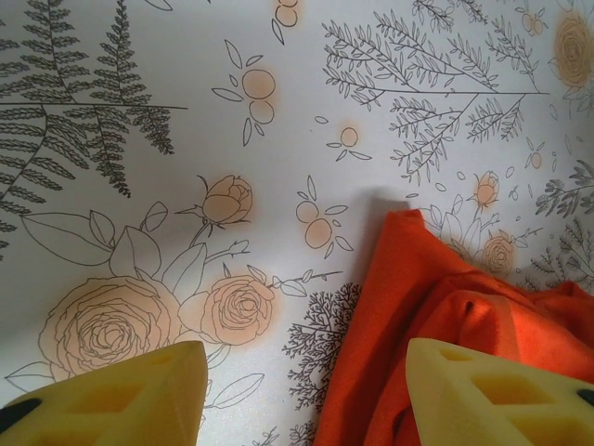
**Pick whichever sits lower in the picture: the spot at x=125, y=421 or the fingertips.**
the spot at x=125, y=421

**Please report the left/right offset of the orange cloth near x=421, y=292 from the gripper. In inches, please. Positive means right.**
+1.8

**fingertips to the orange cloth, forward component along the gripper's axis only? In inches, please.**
1.8

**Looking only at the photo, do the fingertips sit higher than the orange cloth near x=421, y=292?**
no

